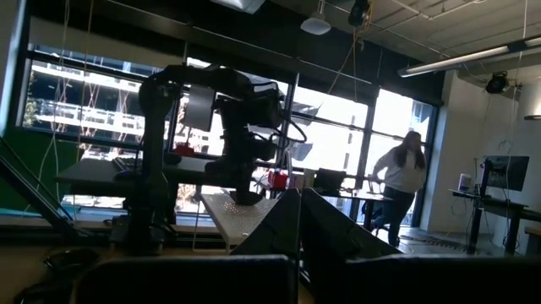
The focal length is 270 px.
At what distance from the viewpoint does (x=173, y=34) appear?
3152mm

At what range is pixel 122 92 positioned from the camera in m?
3.141

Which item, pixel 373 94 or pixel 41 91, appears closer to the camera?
pixel 41 91

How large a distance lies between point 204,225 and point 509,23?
12.544 ft

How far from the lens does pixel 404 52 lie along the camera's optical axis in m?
3.984

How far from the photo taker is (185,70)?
63.4 centimetres

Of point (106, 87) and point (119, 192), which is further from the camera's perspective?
point (106, 87)

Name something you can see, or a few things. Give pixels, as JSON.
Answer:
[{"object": "person", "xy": [404, 179]}]

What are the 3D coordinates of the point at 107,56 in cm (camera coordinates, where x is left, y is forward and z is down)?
(188.5, 304.8, -108.0)

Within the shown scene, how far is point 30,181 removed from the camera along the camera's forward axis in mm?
612

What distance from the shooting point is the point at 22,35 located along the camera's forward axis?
9.042 feet

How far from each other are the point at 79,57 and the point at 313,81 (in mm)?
2784

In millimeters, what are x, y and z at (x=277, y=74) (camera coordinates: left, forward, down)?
(-20, 3640, -1032)

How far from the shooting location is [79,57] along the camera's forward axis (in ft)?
9.701

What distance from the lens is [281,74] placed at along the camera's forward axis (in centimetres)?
365.8

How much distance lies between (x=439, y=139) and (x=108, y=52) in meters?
4.887

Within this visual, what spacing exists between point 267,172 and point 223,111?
218.9 cm

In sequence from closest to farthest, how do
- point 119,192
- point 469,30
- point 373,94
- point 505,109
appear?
point 119,192 → point 469,30 → point 373,94 → point 505,109
